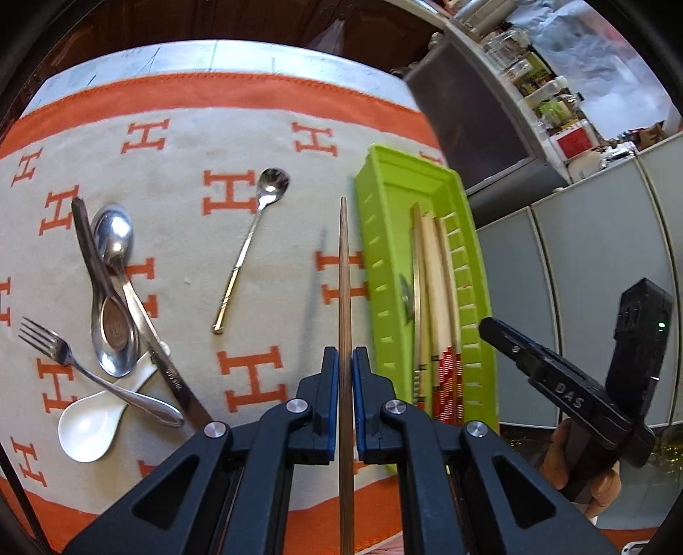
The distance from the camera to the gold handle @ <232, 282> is 18 cm.
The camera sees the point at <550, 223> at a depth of 44 cm.
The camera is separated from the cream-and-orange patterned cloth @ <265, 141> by 21 cm.
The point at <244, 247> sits 19 cm from the camera.
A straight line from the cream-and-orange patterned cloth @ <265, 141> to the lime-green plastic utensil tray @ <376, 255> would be 15 cm long.
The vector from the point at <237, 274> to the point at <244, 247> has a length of 2 cm.
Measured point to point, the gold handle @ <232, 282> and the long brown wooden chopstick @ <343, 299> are 9 cm apart.
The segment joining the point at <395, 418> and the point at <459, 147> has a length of 78 cm.
